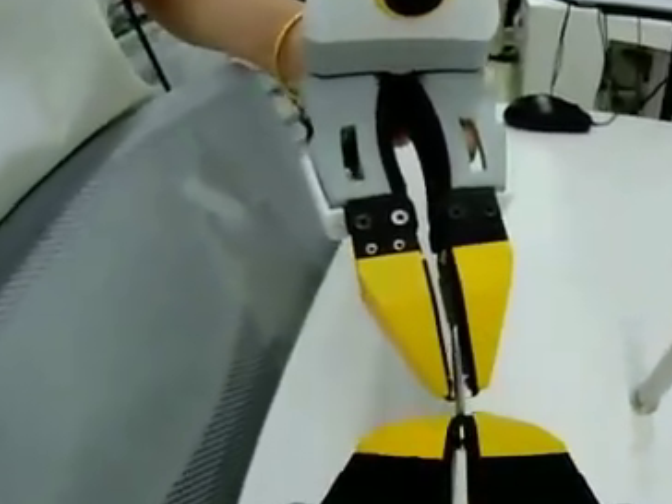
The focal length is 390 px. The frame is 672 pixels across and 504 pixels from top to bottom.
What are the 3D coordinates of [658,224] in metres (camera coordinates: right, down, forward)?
(0.267, -0.023, 0.247)

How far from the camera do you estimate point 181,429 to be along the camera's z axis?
0.220 metres

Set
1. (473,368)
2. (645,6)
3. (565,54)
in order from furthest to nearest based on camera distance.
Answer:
(565,54), (645,6), (473,368)

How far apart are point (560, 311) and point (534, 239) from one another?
7.3cm

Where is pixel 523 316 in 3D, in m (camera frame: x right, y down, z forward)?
(0.114, 0.041, 0.220)

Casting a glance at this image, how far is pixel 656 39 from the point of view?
1170 mm

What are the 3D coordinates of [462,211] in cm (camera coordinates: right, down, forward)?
(4.2, -1.4, 12.4)

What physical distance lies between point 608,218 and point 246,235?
0.288m

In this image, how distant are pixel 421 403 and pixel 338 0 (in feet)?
0.630

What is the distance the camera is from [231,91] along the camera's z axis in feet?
0.879

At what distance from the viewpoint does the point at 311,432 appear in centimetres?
19.8

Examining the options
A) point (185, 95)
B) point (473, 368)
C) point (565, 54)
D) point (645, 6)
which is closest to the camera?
point (473, 368)

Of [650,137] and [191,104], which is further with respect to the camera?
[650,137]

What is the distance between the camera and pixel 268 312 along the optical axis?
0.947 feet

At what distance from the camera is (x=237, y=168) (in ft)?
0.886

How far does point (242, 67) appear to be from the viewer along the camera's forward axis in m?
0.279

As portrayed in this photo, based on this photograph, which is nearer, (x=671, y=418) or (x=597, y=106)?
(x=671, y=418)

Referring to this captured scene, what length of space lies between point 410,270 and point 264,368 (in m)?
0.200

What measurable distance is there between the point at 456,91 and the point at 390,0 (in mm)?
49

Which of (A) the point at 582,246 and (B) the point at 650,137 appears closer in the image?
(A) the point at 582,246

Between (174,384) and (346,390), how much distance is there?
10.9 cm

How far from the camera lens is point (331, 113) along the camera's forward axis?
0.472 feet

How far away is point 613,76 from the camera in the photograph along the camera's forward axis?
164.0 cm
